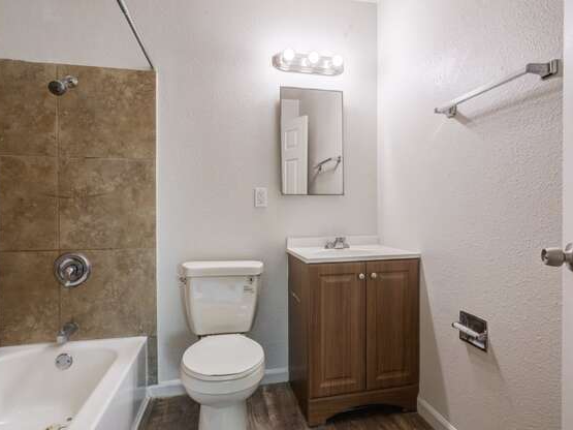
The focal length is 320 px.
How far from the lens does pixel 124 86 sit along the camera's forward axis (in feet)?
5.87

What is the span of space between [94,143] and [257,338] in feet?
4.83

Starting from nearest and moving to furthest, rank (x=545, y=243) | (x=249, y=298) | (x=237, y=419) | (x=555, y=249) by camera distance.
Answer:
(x=555, y=249)
(x=545, y=243)
(x=237, y=419)
(x=249, y=298)

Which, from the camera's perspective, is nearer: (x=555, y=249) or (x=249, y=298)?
(x=555, y=249)

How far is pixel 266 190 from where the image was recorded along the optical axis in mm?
2027

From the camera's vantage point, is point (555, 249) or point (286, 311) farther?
point (286, 311)

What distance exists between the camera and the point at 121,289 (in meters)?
1.81

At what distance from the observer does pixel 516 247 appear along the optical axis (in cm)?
114

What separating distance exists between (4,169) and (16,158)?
74 mm

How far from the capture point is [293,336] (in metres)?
1.89

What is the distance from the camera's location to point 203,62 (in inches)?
76.5

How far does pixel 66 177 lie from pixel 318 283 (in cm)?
144

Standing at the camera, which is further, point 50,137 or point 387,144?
point 387,144

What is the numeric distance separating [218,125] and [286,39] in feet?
2.32

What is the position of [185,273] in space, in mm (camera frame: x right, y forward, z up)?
(-545, 1748, -315)

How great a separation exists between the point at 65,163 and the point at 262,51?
51.2 inches

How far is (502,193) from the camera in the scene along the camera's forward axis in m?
1.20

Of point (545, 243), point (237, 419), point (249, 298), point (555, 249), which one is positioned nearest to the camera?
point (555, 249)

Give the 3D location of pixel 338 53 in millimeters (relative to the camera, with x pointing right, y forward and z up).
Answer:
(343, 2124, 1068)

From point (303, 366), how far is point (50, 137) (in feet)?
5.88

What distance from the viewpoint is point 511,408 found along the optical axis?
1160 mm

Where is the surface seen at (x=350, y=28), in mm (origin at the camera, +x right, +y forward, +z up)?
(427, 2130, 1237)

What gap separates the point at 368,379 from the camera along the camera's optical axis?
166 centimetres
